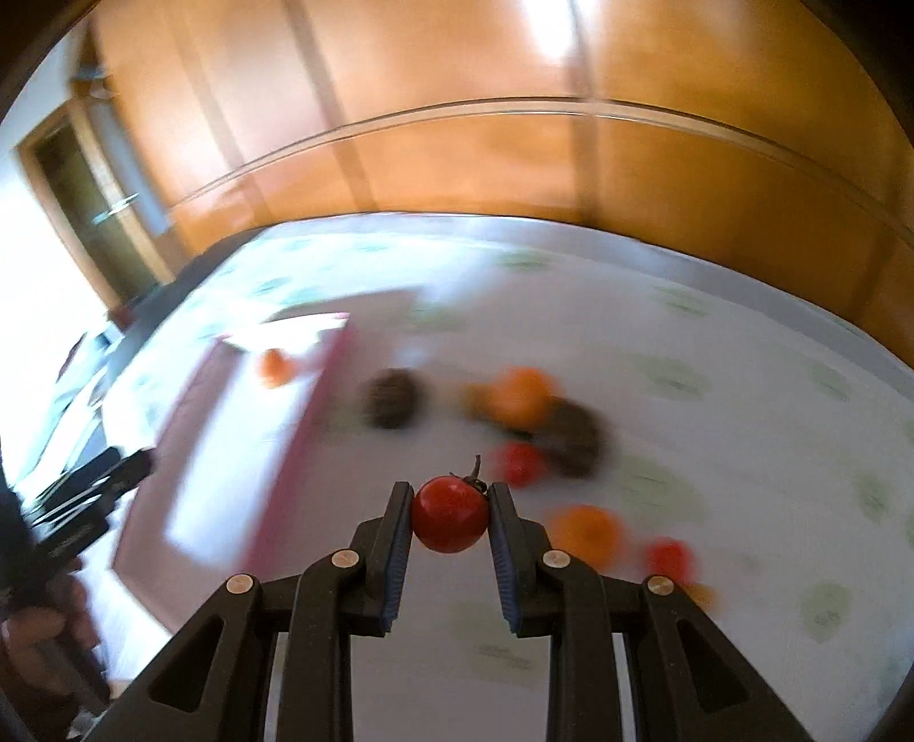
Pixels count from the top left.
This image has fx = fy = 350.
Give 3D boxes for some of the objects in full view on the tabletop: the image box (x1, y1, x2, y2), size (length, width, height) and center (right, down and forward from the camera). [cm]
dark brown round fruit: [366, 369, 422, 429], [3.8, 3.7, 2.5], [-4.2, 2.3, 24.1] cm

